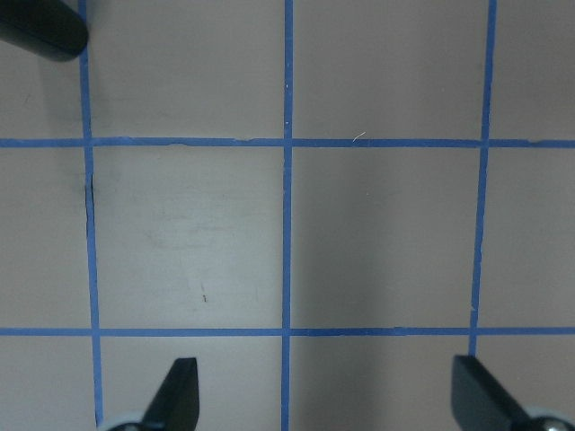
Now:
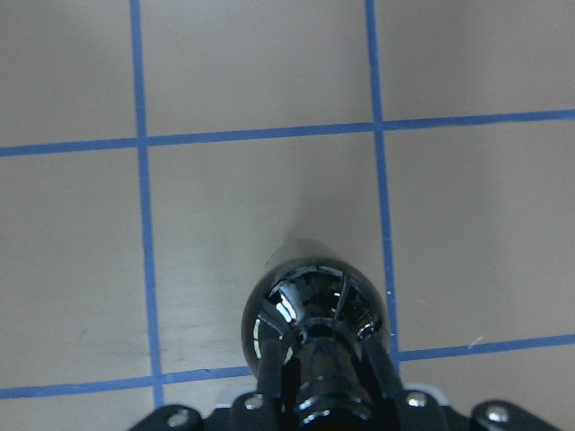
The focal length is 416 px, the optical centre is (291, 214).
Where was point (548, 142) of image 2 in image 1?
out of view
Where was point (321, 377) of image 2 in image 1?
out of view
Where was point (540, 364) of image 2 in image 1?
[413, 162]
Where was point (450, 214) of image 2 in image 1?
[347, 21]
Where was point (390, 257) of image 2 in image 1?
[290, 55]
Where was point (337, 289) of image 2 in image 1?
out of view
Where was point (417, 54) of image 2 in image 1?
out of view
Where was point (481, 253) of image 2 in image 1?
[371, 60]
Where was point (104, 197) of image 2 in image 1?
out of view
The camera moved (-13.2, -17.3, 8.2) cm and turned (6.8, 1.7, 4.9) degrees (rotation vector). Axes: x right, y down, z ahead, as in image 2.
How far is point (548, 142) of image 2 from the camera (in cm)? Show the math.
Match in image 1: out of view, so can't triangulate
Depth by eye ~ 44.0 cm
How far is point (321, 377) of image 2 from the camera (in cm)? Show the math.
Match in image 1: out of view, so can't triangulate
Depth by eye ~ 12.5 cm
